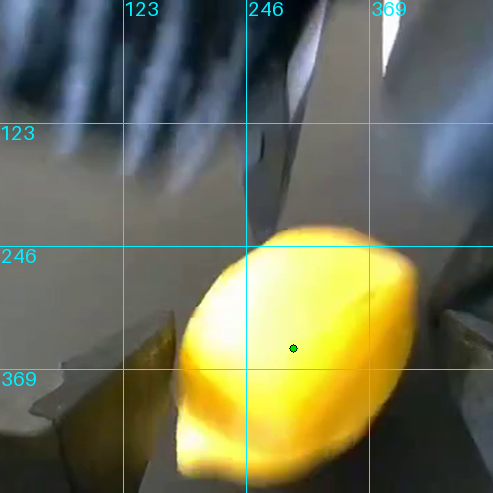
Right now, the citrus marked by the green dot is 2.4 centimeters from the gripper tips.
